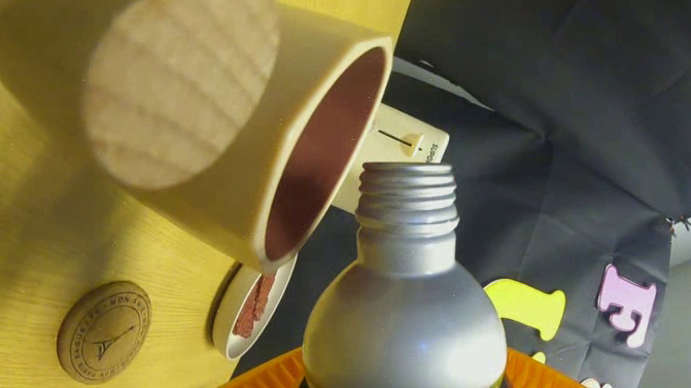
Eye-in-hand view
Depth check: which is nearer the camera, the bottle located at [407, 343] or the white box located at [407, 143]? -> bottle
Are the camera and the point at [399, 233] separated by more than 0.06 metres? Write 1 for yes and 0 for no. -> 1
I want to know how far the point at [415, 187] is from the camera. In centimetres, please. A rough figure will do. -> 9
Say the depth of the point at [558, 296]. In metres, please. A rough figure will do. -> 0.73
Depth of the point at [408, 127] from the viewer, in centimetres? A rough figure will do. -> 44
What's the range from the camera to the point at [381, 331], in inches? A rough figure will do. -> 3
